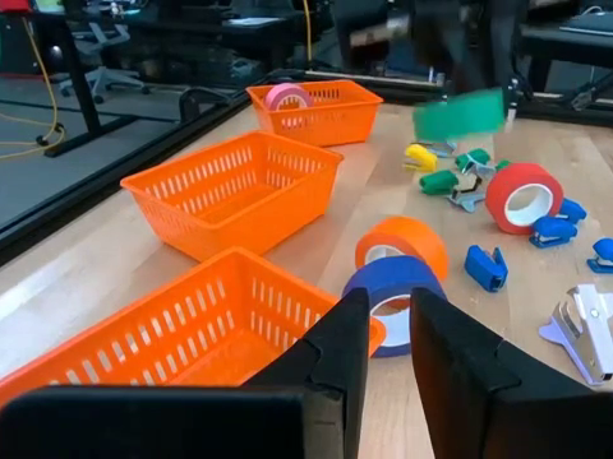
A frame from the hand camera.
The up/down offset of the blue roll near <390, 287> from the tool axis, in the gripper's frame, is 4.9 centimetres down.
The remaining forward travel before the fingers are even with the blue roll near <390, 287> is 10.6 centimetres.
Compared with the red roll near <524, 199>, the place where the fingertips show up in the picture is lower.
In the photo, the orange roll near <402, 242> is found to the right of the gripper.
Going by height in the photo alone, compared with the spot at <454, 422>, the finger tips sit higher.
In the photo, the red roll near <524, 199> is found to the right of the gripper.
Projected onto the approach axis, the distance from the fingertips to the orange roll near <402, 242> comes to 15.0 centimetres.
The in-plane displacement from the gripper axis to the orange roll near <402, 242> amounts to 2.4 centimetres to the right and 4.0 centimetres down.
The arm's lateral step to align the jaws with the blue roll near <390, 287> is 1.2 centimetres to the right.
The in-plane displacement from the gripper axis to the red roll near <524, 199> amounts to 14.3 centimetres to the right and 4.0 centimetres down.
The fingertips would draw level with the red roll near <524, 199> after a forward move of 25.3 centimetres.
